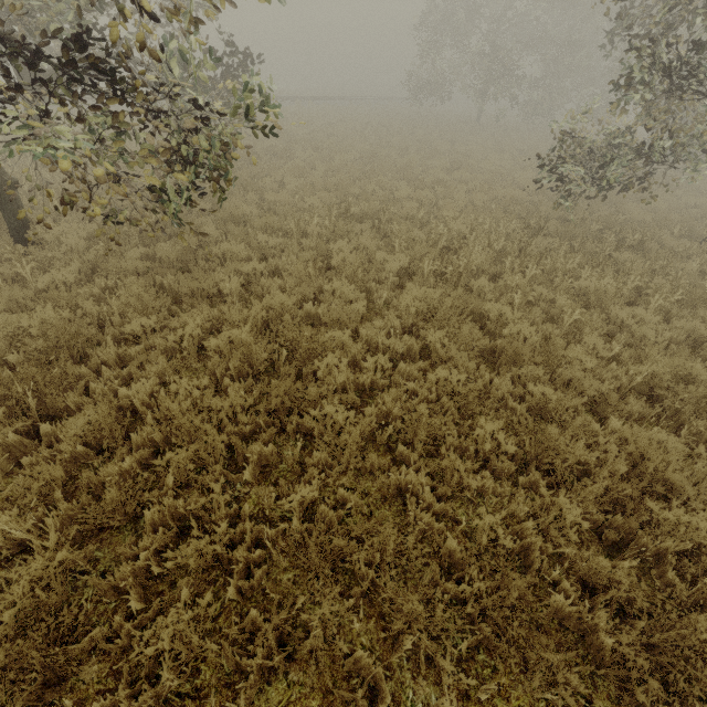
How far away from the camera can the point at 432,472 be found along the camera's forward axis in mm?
4109

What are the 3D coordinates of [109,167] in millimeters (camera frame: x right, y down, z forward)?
(-2947, -2252, 4277)

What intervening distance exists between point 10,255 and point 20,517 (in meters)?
4.81

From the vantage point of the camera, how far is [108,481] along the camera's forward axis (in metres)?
3.47

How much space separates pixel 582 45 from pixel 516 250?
26170 mm

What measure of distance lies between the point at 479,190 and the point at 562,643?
12.7 m

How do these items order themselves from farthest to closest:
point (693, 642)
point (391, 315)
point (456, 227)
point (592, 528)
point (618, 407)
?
1. point (456, 227)
2. point (391, 315)
3. point (618, 407)
4. point (592, 528)
5. point (693, 642)

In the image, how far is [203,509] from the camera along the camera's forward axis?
3619 mm

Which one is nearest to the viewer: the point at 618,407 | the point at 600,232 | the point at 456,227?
the point at 618,407

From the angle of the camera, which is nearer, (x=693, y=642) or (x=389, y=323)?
(x=693, y=642)

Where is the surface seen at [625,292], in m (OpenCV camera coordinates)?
(5.32, -1.20, 6.91)

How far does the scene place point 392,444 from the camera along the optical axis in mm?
4422

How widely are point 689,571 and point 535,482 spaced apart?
147 centimetres

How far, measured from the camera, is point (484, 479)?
3.86 metres

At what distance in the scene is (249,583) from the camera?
297 centimetres

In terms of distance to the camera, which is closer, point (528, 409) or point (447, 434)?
point (447, 434)

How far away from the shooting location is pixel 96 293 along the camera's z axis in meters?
6.07

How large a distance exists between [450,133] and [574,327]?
75.7 ft

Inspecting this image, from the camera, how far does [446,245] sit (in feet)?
26.7

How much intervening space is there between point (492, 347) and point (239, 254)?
5.17m

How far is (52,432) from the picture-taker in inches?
155

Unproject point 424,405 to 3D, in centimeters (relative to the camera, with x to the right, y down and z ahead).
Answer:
(82, 60, 407)
